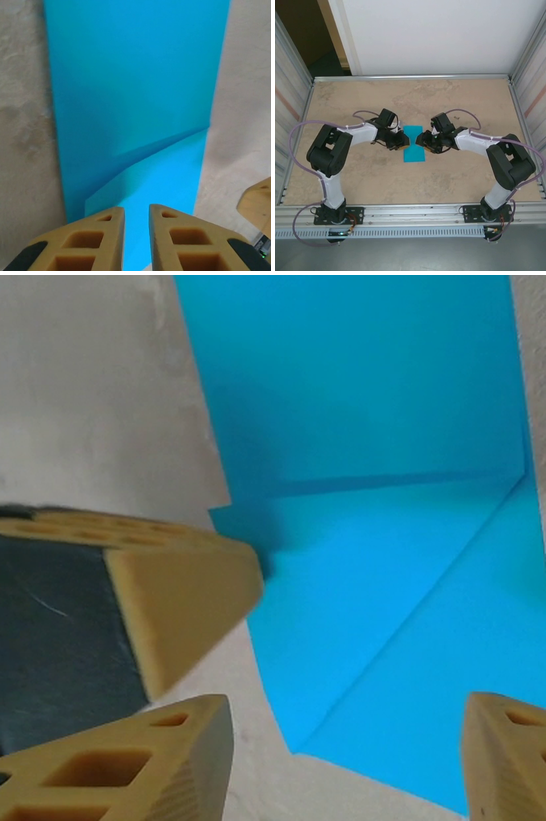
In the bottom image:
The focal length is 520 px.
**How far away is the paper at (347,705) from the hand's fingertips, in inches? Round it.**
3

